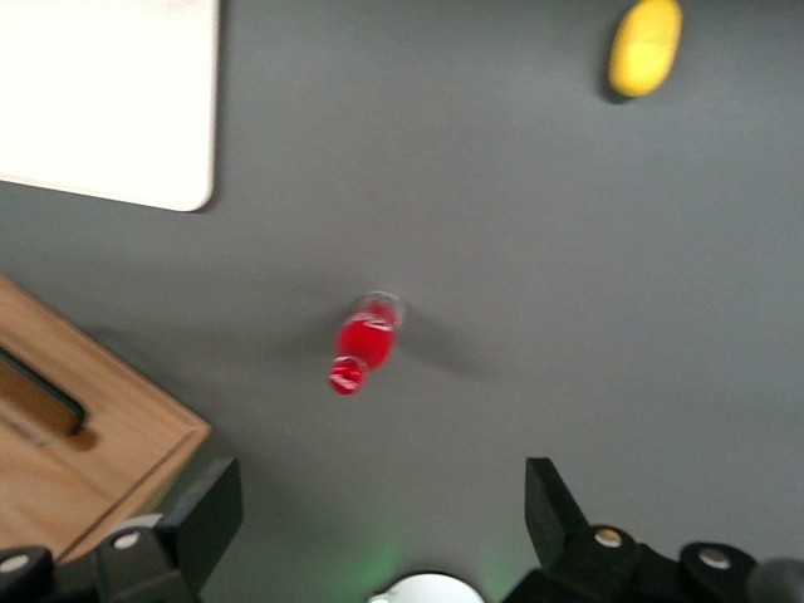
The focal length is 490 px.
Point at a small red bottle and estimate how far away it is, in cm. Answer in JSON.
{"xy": [364, 342], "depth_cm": 44.7}
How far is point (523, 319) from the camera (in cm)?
57.0
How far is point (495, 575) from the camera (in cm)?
68.5
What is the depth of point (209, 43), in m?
0.51
